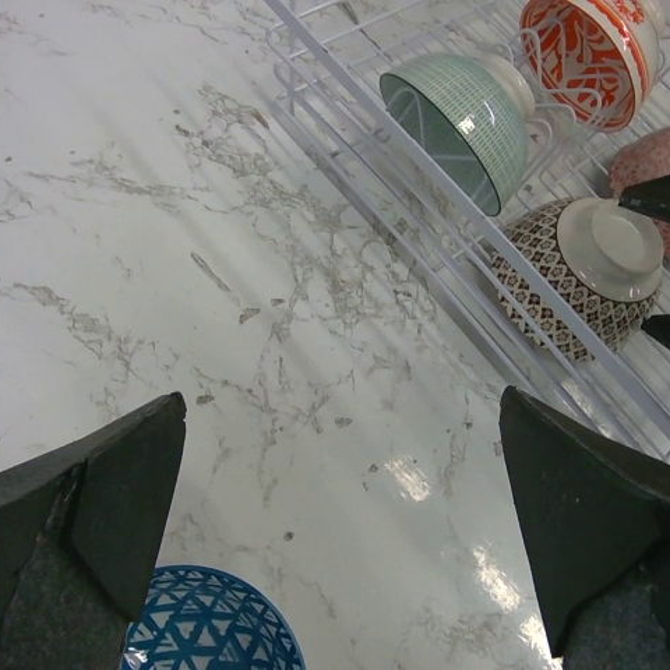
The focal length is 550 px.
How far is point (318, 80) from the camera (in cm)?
44.0
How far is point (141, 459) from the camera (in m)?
0.117
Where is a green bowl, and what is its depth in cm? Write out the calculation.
Pixel: (448, 103)
Edge pixels: (410, 62), (521, 177)
Size in pixels = sqrt((521 - 410)^2 + (177 - 62)^2) = 160 px
Actual size ≈ 9.1 cm
Distance from the camera = focal length * actual size / size in pixels = 550 * 9.1 / 160 = 31.3 cm
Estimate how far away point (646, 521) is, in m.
0.076
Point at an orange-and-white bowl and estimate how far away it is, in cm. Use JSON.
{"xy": [585, 45], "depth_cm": 41.6}
